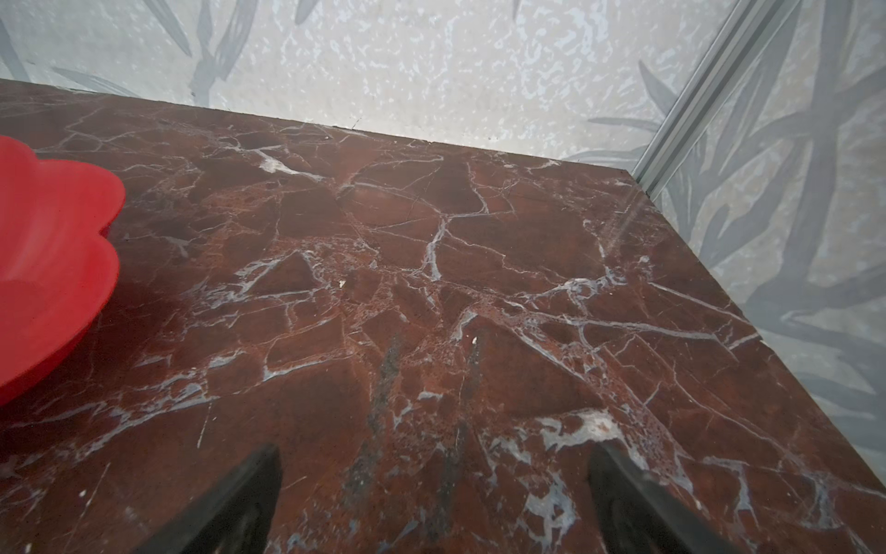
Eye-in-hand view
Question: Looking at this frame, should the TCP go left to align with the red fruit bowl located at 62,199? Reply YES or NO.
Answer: YES.

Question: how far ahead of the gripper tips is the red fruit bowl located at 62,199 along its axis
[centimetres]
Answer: 12.7

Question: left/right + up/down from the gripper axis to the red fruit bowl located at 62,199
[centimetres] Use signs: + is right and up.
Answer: -21.7, 4.4

